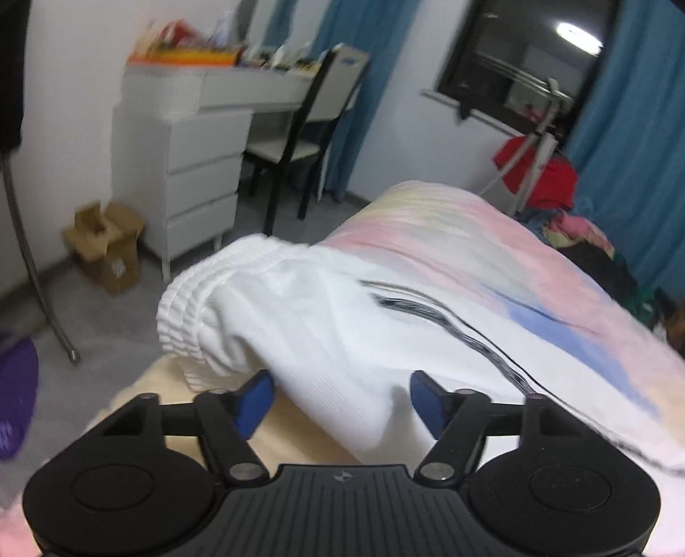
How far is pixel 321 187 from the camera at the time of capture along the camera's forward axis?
2150 mm

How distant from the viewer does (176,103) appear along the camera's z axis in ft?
2.76

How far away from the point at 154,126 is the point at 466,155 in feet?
5.49

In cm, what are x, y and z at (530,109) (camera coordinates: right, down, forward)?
(111.9, -102.9, 152.9)

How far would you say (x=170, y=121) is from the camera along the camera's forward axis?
2.765 ft

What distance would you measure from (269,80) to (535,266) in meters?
1.16

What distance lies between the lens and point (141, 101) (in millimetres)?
859

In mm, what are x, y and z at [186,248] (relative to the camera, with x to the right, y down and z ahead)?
(-636, -131, 1233)

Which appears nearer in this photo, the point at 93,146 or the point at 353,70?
the point at 93,146

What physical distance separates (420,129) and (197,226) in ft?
4.76

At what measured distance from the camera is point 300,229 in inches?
72.90

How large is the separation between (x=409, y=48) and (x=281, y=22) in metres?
0.79

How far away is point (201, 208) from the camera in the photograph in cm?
119.6

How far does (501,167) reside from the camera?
1423mm

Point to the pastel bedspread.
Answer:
(494, 229)

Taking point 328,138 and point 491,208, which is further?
point 328,138

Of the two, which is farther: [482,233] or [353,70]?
[353,70]

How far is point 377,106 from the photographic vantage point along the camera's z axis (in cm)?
192.3
